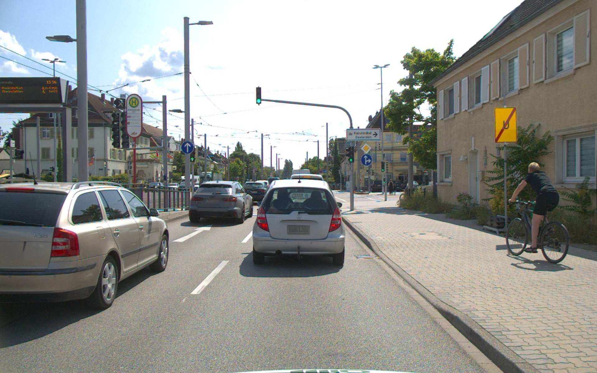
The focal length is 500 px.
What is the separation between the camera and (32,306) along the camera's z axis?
4.84m

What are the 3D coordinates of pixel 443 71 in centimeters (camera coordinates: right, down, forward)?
(699, -530, 2497)

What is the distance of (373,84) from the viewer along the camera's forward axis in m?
31.6

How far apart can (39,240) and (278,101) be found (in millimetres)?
22102

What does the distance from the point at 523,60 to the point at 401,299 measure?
40.1 ft

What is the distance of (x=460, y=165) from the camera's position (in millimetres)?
22103

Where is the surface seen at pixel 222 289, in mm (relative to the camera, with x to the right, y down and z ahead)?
(-1156, 1445, 7192)

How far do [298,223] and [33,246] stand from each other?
4773 mm

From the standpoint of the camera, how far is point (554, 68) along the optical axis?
48.4ft

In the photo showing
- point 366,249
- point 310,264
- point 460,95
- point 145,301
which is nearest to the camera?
point 145,301

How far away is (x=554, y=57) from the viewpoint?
48.4 feet

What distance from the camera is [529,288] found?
6892mm

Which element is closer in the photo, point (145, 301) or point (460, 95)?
point (145, 301)

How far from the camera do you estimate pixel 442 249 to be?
11133 millimetres

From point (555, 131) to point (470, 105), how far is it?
6.67 m

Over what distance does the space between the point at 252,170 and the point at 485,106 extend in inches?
2201

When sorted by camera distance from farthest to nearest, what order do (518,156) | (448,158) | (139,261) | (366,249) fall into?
(448,158) > (518,156) > (366,249) > (139,261)

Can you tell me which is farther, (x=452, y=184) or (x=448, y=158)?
(x=448, y=158)

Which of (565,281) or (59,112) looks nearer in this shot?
(565,281)

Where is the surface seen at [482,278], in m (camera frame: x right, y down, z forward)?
(2.76, 1.41, 7.76)

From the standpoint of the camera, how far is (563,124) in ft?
46.0

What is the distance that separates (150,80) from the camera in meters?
24.1

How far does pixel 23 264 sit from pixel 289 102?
22.1 metres
